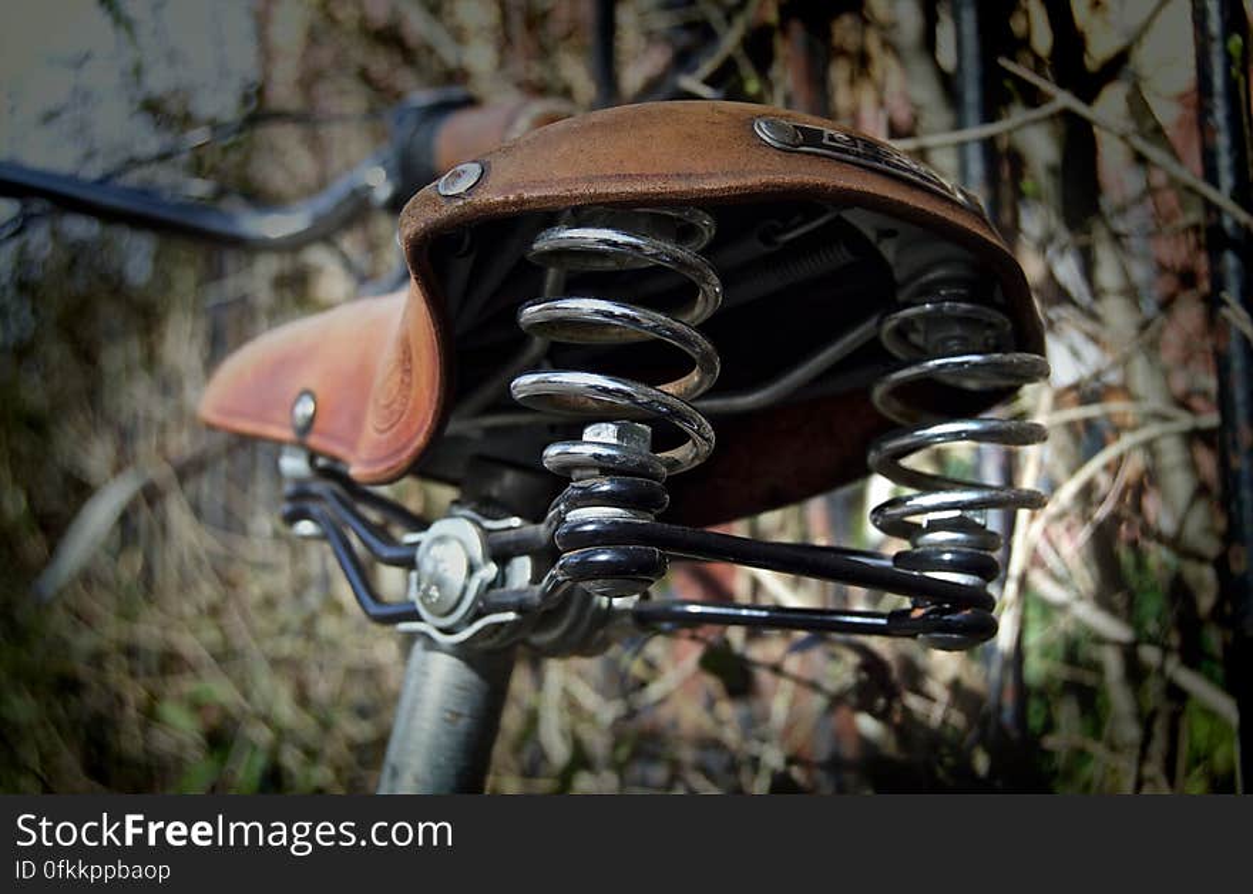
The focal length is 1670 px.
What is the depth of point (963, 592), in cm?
45.6
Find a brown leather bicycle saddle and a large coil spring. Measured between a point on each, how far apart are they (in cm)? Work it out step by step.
Brown leather bicycle saddle: pixel (759, 249), depth ≈ 44.4 cm
Large coil spring: pixel (618, 399), depth ≈ 39.8 cm
Offset across the image ≈ 5.5 cm
Depth offset = 44.4 − 39.8 = 4.6 cm
Distance = √(offset across the image² + depth offset²) = √(5.5² + 4.6²) = 7.2 cm
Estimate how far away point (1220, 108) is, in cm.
56.9
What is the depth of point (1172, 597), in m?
0.600
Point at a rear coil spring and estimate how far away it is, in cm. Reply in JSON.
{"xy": [961, 365], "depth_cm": 43.7}
